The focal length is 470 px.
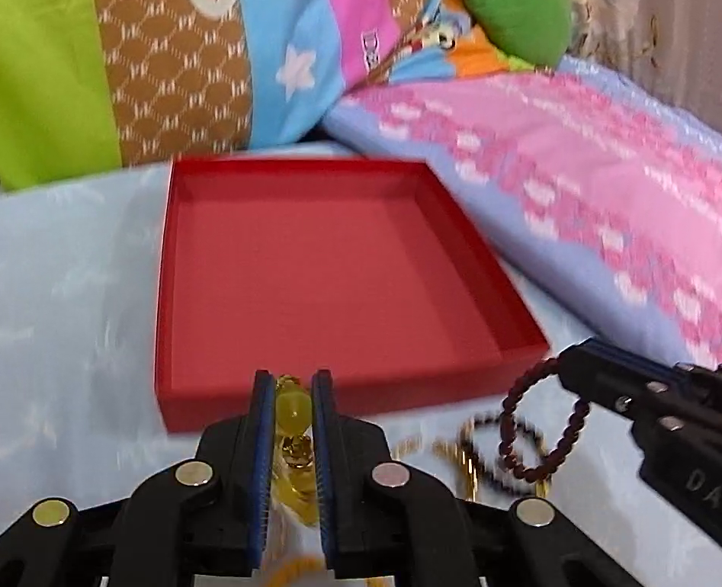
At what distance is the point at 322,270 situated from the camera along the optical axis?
0.38 meters

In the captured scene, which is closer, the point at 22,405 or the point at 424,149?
the point at 22,405

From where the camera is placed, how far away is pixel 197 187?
1.295ft

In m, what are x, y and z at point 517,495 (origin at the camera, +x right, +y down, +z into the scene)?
(0.100, 0.125, 0.262)

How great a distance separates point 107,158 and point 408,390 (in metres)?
0.34

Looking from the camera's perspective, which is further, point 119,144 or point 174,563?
point 119,144

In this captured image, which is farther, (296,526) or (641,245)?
(641,245)

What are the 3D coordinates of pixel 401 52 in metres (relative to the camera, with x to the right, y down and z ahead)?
(0.066, -0.335, 0.599)

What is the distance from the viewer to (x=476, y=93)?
640 millimetres

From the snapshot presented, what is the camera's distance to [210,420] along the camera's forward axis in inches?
9.35

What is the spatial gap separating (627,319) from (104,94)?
498 millimetres

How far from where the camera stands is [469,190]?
436mm

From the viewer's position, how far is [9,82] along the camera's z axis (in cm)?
28.5

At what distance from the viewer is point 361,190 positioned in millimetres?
447

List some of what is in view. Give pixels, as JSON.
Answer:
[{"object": "yellow bead bracelet", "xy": [293, 411]}, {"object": "shallow red tray", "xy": [338, 376]}]

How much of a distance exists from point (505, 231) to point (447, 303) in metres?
0.10

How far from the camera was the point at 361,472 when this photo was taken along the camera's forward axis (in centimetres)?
7.9

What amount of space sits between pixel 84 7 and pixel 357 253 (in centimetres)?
32.8
